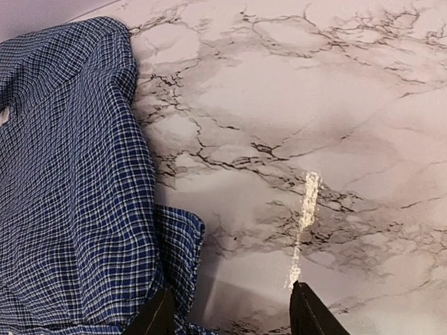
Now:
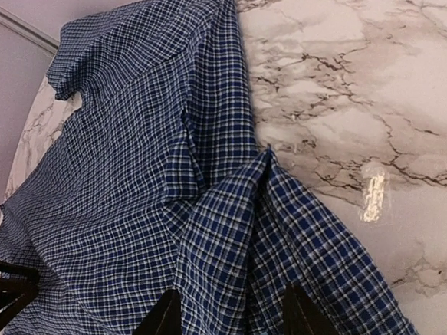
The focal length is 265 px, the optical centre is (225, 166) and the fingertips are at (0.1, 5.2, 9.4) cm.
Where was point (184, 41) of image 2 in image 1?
[80, 64]
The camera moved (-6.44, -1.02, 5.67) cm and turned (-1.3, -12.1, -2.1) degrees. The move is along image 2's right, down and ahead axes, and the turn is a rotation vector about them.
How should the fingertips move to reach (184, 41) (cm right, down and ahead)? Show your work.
In image 1: (80, 64)
Lens distortion: too large to triangulate
Depth ≈ 21.7 cm
Right of the camera ≈ -3.7 cm
Down from the camera ≈ -11.2 cm
Offset = (right, down, depth) - fingertips = (-3.7, -11.2, 21.7) - (0.1, 5.2, 9.4) = (-3.8, -16.4, 12.3) cm
Between the fingers? no
